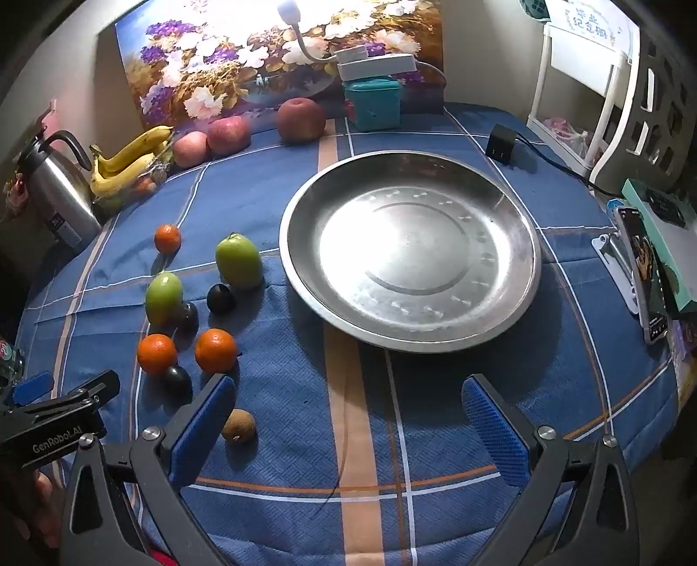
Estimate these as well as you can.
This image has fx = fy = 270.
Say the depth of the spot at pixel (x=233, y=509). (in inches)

Roughly 5.5 in from the viewpoint.

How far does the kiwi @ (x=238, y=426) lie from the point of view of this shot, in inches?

About 6.3 in.

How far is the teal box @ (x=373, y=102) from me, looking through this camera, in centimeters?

That's 31.9 cm.

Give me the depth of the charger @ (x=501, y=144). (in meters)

It's 0.285 m away.

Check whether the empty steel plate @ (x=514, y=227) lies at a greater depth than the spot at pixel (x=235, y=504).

yes

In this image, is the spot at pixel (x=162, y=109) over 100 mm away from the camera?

yes

